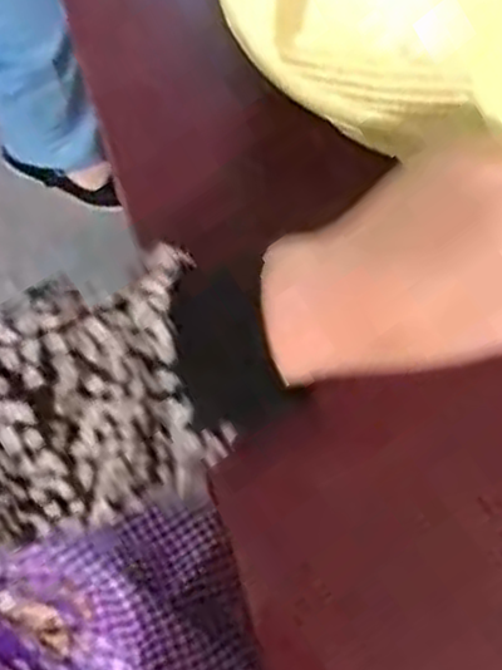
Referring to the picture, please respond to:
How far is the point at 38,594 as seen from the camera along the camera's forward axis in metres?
0.53

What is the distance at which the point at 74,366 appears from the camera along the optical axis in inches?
13.45

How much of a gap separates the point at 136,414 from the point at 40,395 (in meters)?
0.04

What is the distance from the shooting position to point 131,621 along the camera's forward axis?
21.70 inches

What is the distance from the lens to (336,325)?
1.101 ft

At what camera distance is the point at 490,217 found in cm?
32.6

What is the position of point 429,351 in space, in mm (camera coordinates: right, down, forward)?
(69, 6, 339)

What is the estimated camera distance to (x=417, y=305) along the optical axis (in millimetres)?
334

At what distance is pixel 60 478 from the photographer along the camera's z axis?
0.35 metres

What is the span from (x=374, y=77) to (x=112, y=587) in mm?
340

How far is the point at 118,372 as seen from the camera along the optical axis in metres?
0.34

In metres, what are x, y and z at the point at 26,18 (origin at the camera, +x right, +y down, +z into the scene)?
(-0.228, -0.324, 0.911)

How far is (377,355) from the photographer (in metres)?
0.34

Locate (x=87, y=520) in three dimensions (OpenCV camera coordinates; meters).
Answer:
(-0.068, 0.077, 0.376)
